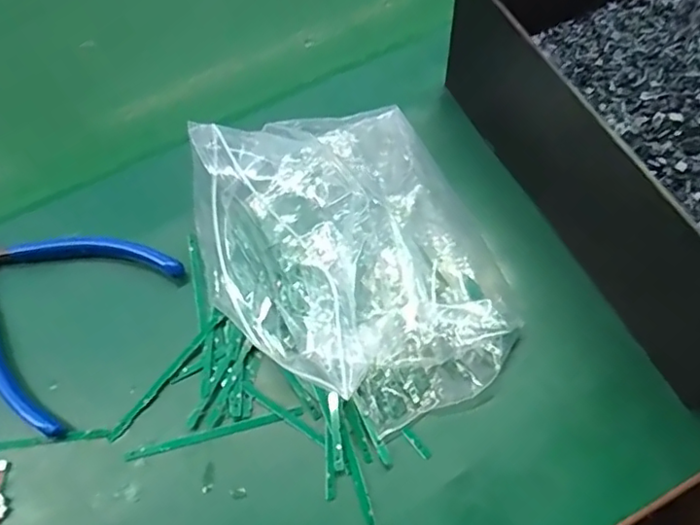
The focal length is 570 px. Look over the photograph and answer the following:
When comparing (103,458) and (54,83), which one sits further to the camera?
(54,83)

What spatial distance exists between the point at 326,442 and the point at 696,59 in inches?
11.26

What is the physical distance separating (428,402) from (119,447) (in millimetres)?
151

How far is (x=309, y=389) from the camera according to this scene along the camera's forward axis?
0.921 feet

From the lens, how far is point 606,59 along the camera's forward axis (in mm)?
323

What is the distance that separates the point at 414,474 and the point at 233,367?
0.333 feet

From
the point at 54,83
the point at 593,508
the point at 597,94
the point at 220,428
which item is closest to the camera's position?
the point at 593,508

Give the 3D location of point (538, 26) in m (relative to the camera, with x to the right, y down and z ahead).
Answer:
(0.112, -0.140, 0.340)

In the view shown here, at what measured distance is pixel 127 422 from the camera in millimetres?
284

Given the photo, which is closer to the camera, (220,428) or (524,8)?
(220,428)

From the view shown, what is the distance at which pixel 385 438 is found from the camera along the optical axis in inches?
10.60

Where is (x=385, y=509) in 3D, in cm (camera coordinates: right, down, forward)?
(1.6, 11.2, 25.8)

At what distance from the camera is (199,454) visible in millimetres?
275

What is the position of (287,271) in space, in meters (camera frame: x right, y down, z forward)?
(-0.033, 0.005, 0.303)

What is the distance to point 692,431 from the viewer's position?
26.3cm

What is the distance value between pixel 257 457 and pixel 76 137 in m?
0.702

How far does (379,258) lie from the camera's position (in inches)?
11.54

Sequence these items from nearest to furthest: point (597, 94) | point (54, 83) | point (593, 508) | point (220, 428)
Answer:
1. point (593, 508)
2. point (220, 428)
3. point (597, 94)
4. point (54, 83)

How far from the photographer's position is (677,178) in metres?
0.282

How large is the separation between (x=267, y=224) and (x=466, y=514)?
17.6cm

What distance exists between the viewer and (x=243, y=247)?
1.001 feet

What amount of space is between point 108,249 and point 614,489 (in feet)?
0.926
